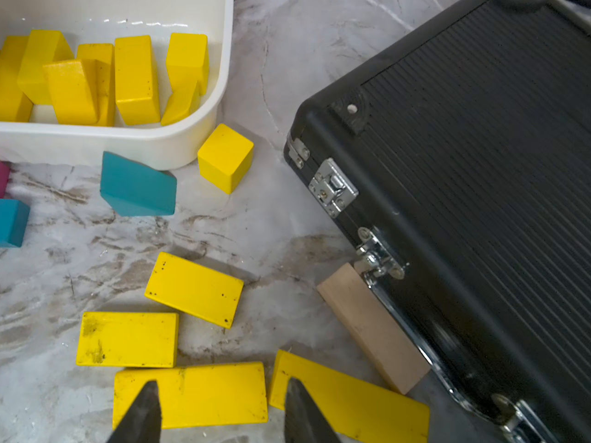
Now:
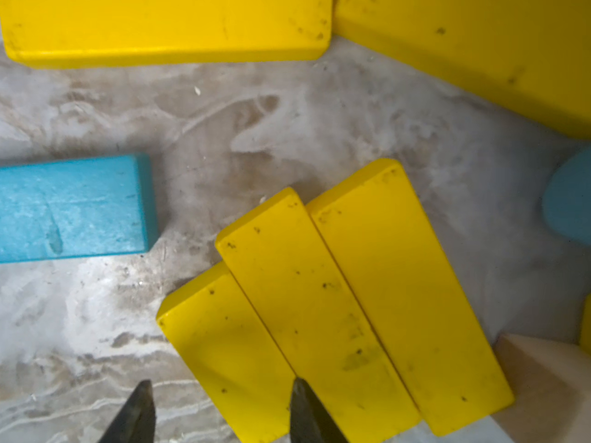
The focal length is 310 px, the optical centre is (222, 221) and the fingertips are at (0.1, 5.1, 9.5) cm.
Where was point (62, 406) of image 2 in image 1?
out of view
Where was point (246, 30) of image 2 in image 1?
[229, 415]
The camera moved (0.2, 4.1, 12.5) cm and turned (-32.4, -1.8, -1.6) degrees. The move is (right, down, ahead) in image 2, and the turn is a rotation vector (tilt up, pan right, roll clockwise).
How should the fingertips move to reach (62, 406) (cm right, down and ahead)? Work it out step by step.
In image 1: out of view, so can't triangulate
Estimated depth ≈ 13.0 cm
Right of the camera ≈ -6.7 cm
Down from the camera ≈ 7.3 cm
Offset = (right, down, depth) - fingertips = (-6.7, 7.3, 13.0) - (0.1, 5.1, 9.5) = (-6.8, 2.2, 3.5) cm
Between the fingers? no
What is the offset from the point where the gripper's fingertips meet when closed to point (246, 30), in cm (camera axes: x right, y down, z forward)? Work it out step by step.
In image 1: (229, 415)
Lens distortion: small, but non-square pixels can throw off triangulation
Estimated depth ≈ 8.3 cm
Right of the camera ≈ 0.6 cm
Down from the camera ≈ -4.8 cm
Offset = (right, down, depth) - fingertips = (0.6, -4.8, 8.3) - (0.1, 5.1, 9.5) = (0.5, -9.9, -1.2) cm
Between the fingers? no
